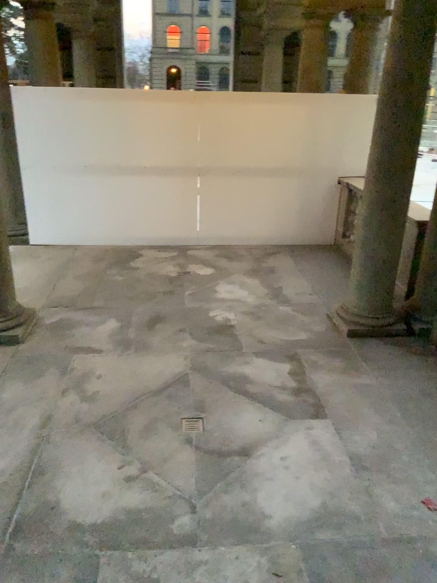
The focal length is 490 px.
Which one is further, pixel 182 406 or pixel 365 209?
pixel 365 209

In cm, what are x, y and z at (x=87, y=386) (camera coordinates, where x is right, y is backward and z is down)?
(-101, -378, 73)

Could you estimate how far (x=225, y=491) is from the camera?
2834 mm

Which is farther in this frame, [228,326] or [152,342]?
[228,326]

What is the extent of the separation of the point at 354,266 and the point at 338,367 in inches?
41.0

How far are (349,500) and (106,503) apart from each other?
54.0 inches

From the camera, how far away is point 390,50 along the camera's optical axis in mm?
3865

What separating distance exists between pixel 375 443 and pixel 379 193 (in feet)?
7.08

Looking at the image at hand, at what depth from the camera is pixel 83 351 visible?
428cm

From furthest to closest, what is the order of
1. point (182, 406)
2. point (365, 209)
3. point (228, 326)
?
point (228, 326)
point (365, 209)
point (182, 406)

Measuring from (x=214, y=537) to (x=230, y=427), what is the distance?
901 millimetres

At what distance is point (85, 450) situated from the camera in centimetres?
312

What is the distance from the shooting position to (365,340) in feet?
15.0

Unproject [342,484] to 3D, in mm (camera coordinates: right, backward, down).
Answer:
(735, -2892, 1142)

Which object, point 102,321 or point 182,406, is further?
point 102,321

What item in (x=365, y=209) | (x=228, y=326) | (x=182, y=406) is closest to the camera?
(x=182, y=406)

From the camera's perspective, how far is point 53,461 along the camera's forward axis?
3010 mm

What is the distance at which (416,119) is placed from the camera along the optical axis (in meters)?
3.94

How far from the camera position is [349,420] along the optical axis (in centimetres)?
346

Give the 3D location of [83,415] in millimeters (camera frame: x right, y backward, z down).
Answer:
(-950, -3438, 876)

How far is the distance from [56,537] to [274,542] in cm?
112

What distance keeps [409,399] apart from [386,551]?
1.44 meters

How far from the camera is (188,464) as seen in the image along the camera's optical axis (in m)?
3.03
